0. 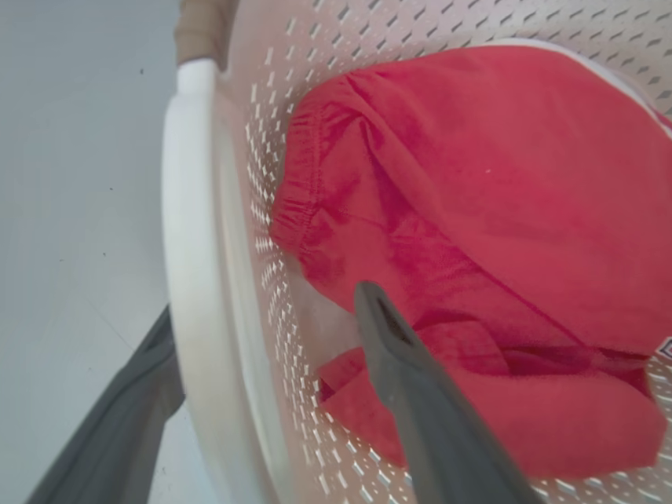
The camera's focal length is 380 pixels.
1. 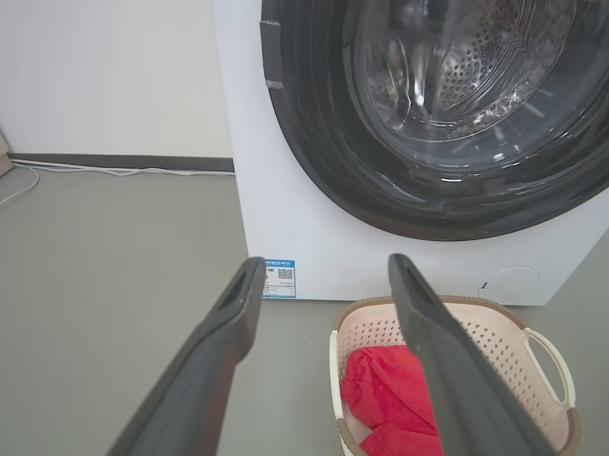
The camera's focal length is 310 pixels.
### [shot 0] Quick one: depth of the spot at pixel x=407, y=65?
18.4 cm

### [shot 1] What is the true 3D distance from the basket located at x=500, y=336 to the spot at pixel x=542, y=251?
17.5 cm

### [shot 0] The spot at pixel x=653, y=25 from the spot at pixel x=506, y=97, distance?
8.0 cm

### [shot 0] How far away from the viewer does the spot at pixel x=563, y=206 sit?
18.3 cm

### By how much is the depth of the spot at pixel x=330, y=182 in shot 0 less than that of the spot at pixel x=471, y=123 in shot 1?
25.3 cm

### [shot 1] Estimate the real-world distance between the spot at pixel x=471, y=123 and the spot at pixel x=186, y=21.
85.2 cm

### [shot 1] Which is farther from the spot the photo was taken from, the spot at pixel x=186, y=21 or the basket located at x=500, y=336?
the spot at pixel x=186, y=21

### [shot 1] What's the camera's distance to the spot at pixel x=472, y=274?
56.2 cm

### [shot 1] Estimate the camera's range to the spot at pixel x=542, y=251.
50.9 cm

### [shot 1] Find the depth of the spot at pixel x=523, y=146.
42.5 cm

